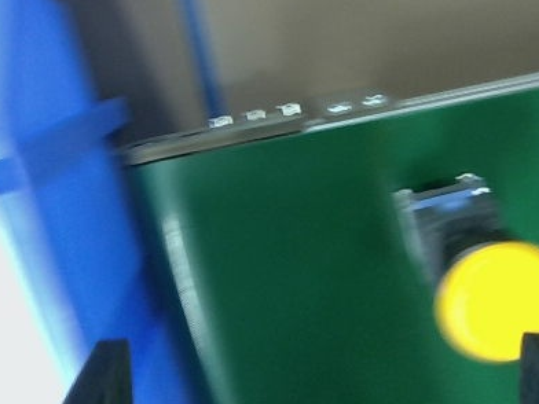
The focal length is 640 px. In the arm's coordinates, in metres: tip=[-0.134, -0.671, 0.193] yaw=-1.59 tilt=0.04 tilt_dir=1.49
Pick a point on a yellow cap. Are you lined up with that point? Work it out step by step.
Yellow cap: at (503, 292)
Going straight down, the gripper lands at: (311, 222)
Error right in the image ≈ 0.066 m
Error up in the image ≈ -0.011 m
Image right, in the arm's axes = (cos(yaw), sin(yaw)) = (cos(-1.59), sin(-1.59)) = (-0.019, -1.000)
Image up, in the arm's axes = (-sin(yaw), cos(yaw)) = (1.000, -0.019)
Move = error right × image right + error up × image up = 0.066 × (-0.019, -1.000) + (-0.011) × (1.000, -0.019) = (-0.012, -0.066) m
Goal = tip + move = (-0.134, -0.671) + (-0.012, -0.066) = (-0.146, -0.737) m
Distance to move = √((-0.012)² + (-0.066)²) = 0.067 m
Lined up (within 0.02 m)? 0.067 ≥ 0.02, so no
